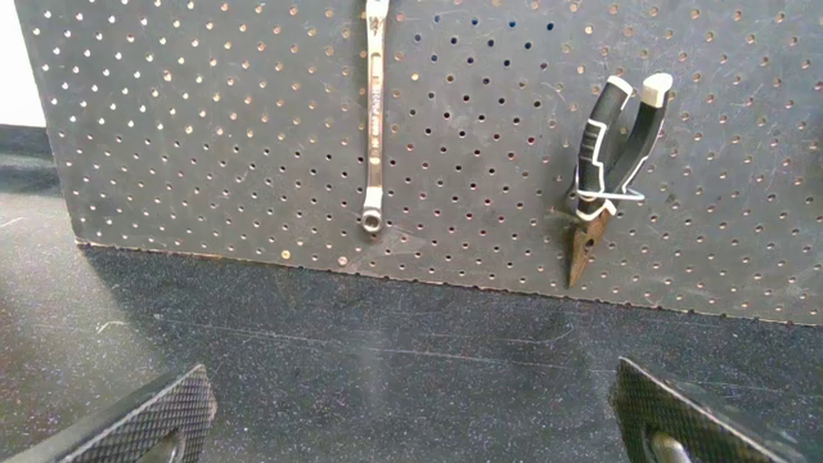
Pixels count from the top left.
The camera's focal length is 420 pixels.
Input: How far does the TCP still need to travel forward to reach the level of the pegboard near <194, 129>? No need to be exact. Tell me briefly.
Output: 262 mm.
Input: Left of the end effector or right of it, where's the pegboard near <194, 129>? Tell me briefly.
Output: Left, as far as I can tell.
